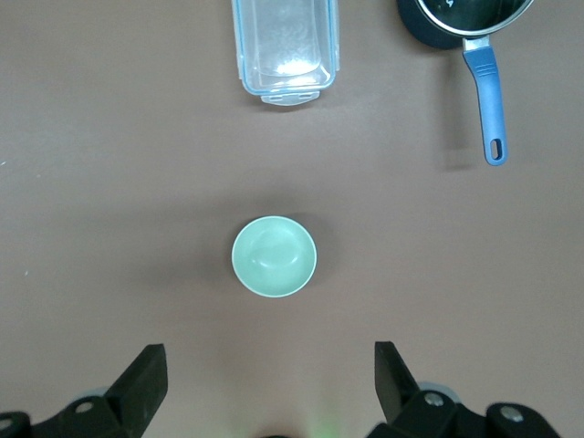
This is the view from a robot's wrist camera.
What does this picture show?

It shows a small mint-green bowl, a clear container and a blue-handled pan on a plain surface, with black gripper fingers at the bottom.

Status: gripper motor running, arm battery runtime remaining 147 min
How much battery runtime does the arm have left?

The arm has 147 minutes of battery runtime left.

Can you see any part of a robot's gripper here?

Yes, along the bottom edge.

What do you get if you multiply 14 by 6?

Multiplying 14 by 6 gives 84.

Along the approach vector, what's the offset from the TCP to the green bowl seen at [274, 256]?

About 17.3 inches along the axis.

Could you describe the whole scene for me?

A small mint-green bowl sits near the middle of a plain greyish-beige surface. A clear container with a light blue rim and a pan with a blue handle are partly cut off at the top. Two black gripper fingers reach in from the bottom corners.

